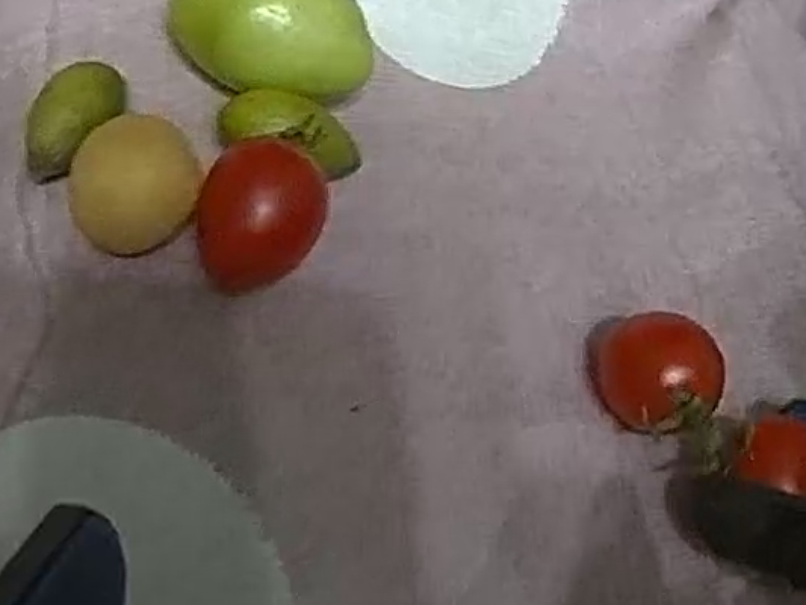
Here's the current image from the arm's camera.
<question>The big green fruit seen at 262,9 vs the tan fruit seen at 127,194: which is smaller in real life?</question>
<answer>The tan fruit</answer>
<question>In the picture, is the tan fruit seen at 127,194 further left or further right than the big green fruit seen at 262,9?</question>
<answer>Left</answer>
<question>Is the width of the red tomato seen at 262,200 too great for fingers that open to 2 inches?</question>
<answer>Nope</answer>
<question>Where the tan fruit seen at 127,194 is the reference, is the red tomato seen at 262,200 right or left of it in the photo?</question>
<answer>Right</answer>
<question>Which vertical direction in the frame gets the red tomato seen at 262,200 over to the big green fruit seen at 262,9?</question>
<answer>Up</answer>
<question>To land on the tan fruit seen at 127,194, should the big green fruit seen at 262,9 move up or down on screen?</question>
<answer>Down</answer>
